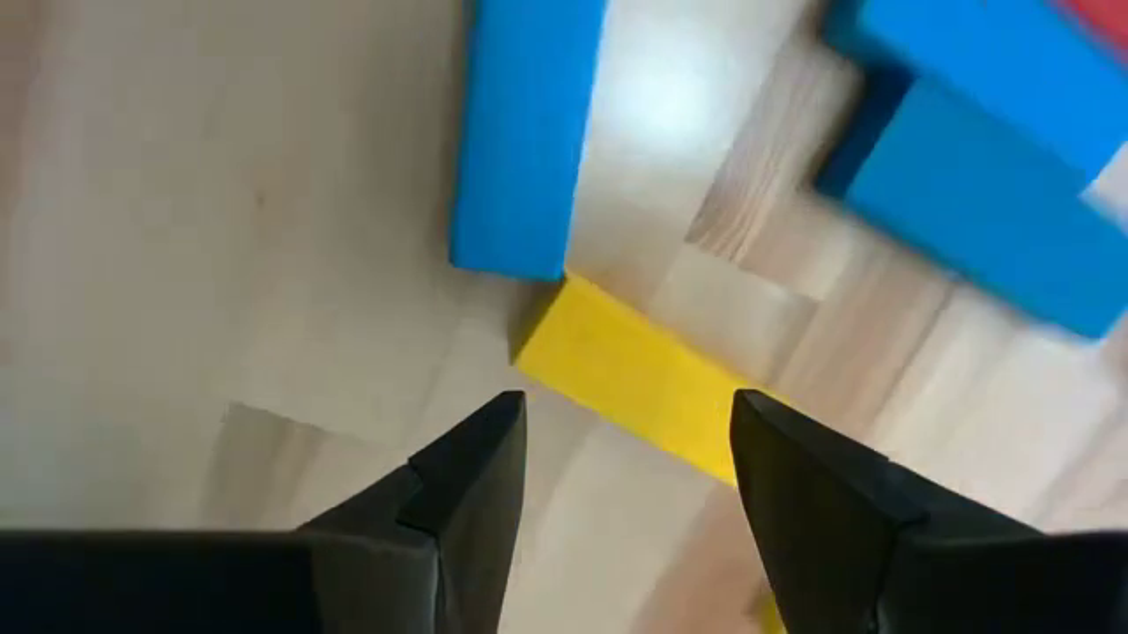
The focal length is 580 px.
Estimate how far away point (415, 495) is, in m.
0.067
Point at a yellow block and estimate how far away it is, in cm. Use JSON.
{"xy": [624, 375], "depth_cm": 13.6}
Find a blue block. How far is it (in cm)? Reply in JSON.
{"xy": [524, 131], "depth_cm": 11.4}
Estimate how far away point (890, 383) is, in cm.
16.4
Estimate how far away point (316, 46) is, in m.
0.116
